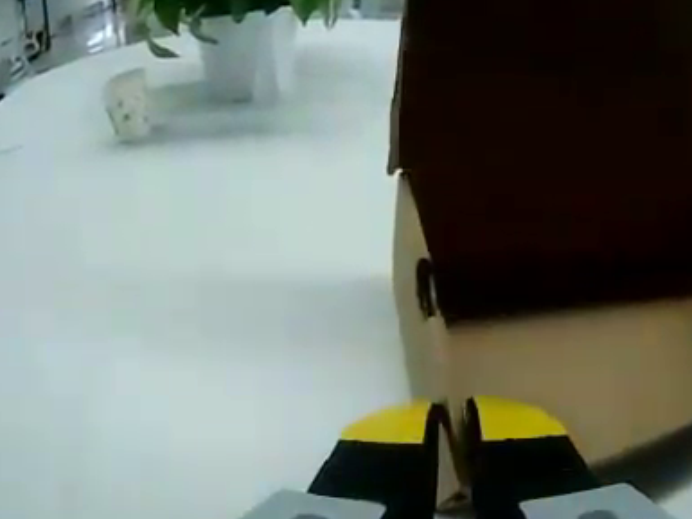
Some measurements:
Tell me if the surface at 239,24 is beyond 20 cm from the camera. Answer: yes
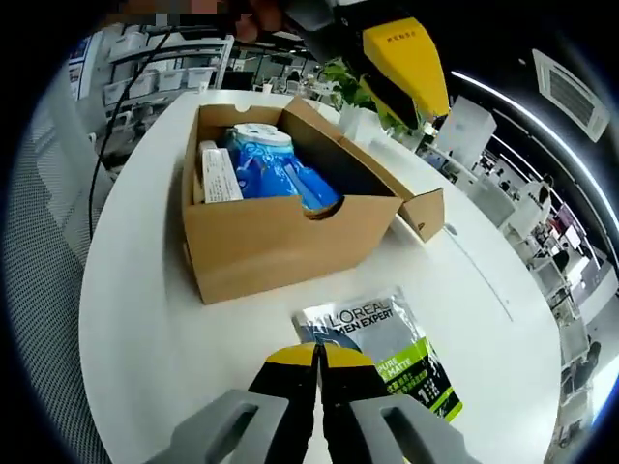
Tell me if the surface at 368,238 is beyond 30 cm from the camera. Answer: no
